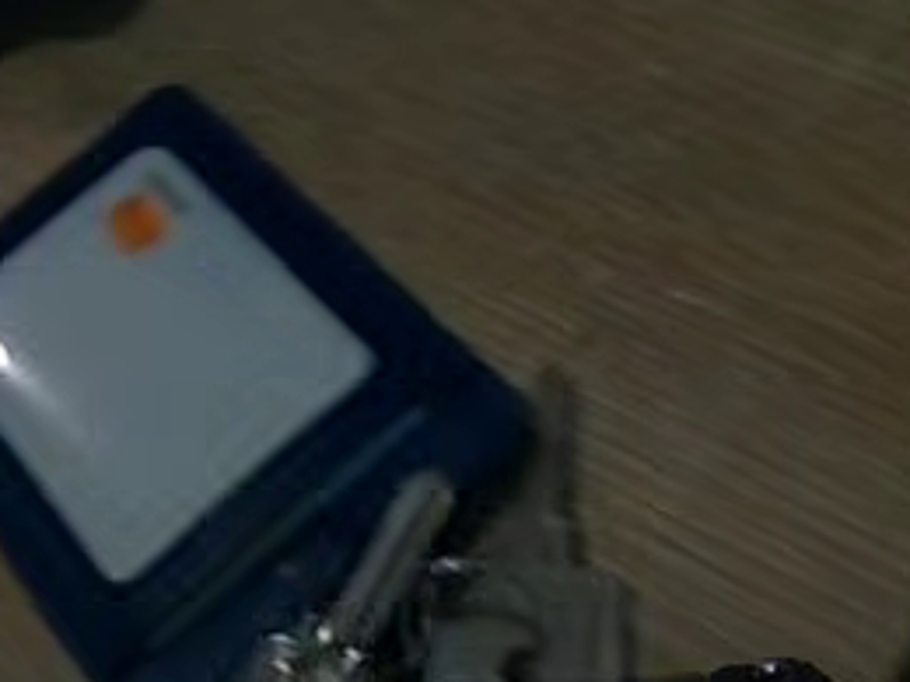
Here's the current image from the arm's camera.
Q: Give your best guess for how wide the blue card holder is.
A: 6.7 cm
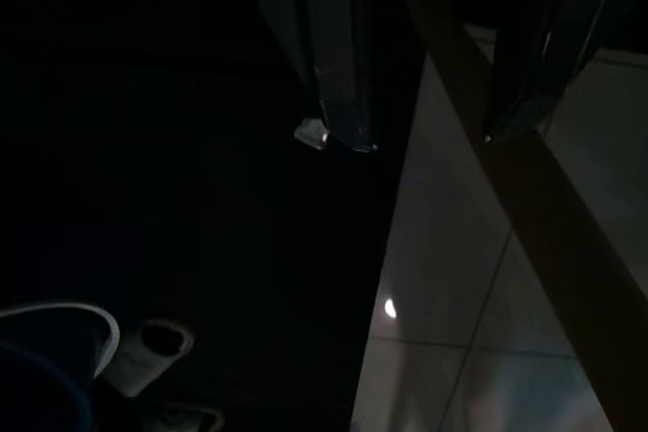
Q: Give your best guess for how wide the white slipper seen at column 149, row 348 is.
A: 9.3 cm
